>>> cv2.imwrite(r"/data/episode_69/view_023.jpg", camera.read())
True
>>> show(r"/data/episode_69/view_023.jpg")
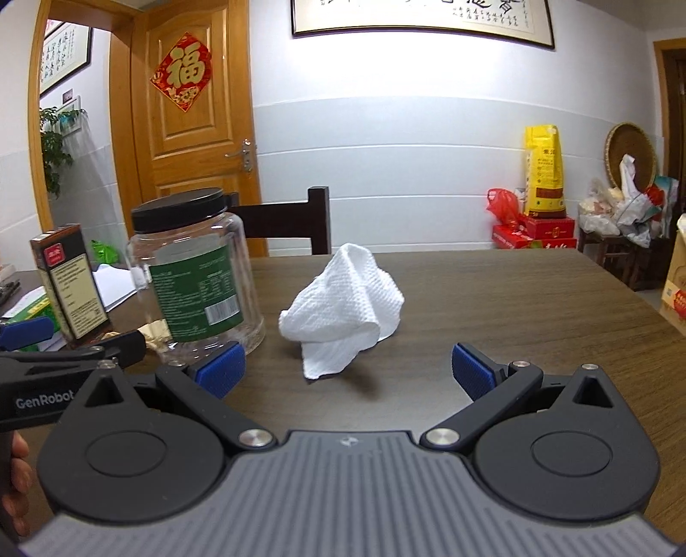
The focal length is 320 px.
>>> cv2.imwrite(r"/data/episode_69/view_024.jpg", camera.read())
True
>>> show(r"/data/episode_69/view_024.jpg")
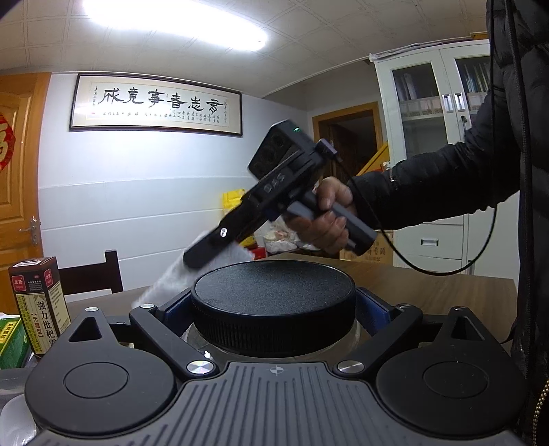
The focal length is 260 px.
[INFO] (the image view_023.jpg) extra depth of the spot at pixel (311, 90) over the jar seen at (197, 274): 1.4m
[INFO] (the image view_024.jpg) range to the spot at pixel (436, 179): 0.3m
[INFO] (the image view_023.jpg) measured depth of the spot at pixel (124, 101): 1.5m
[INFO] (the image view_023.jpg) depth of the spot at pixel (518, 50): 1.4m
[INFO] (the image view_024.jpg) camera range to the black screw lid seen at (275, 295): 0.1m
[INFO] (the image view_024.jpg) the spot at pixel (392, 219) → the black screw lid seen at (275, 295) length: 0.3m
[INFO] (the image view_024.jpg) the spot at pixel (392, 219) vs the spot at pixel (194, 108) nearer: the spot at pixel (392, 219)
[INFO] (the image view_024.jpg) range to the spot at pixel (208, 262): 0.2m
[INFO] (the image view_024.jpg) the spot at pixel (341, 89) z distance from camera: 2.7m
